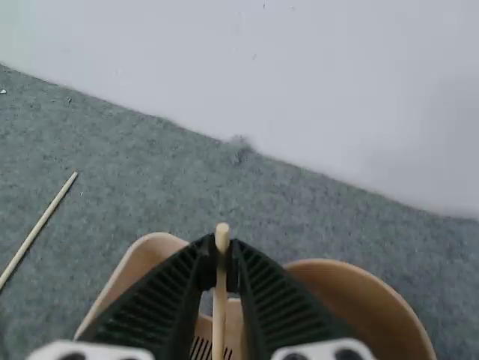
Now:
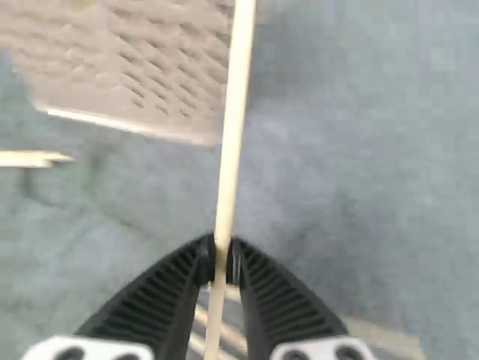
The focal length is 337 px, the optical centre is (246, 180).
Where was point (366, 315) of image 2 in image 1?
out of view
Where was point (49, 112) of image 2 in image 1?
out of view
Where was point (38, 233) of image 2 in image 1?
out of view
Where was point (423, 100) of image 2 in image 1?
out of view
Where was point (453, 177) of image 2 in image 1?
out of view
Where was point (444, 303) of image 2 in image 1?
out of view
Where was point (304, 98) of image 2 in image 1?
out of view
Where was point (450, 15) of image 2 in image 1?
out of view
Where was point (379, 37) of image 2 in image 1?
out of view
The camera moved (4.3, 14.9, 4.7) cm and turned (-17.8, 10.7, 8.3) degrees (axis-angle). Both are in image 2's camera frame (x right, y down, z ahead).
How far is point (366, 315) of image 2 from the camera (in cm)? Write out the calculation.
Match in image 1: out of view, so can't triangulate
Estimated depth ≈ 23.1 cm
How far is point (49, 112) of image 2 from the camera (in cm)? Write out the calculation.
Match in image 1: out of view, so can't triangulate
Estimated depth ≈ 24.6 cm
